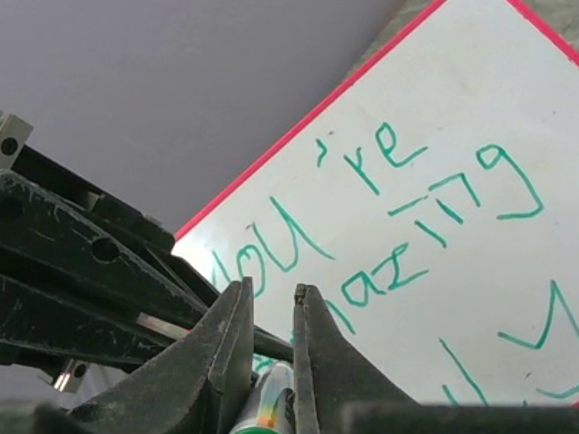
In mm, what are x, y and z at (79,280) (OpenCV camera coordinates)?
(-68, 20, 202)

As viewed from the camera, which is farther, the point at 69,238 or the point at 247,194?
the point at 247,194

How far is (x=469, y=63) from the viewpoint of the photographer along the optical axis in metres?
0.442

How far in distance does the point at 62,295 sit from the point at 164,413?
0.465 ft

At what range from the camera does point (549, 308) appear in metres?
0.394

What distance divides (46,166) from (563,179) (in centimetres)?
32.2

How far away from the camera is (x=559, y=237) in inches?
15.71

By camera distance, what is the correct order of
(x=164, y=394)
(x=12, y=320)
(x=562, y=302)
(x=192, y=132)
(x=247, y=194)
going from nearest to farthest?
(x=164, y=394), (x=12, y=320), (x=562, y=302), (x=247, y=194), (x=192, y=132)

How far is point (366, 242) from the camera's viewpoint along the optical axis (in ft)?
1.475

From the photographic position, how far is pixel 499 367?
40.0 cm

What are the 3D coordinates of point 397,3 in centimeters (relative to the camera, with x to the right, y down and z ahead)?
(15.7, -30.9, 89.7)

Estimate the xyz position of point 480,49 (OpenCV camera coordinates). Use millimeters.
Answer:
(136, -119, 440)

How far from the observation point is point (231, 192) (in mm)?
501

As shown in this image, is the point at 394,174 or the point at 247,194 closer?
the point at 394,174

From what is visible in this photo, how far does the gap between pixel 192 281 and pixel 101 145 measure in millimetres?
545

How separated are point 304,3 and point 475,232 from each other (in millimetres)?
513

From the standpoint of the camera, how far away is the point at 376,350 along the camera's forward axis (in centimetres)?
43.3

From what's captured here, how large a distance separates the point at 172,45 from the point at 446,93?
42.4cm

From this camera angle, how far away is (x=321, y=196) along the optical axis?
1.538 ft

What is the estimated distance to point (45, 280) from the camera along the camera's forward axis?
20.2 cm

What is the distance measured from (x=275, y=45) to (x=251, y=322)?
0.740 metres

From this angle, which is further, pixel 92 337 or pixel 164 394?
pixel 92 337

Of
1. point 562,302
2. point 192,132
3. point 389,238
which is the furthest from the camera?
point 192,132
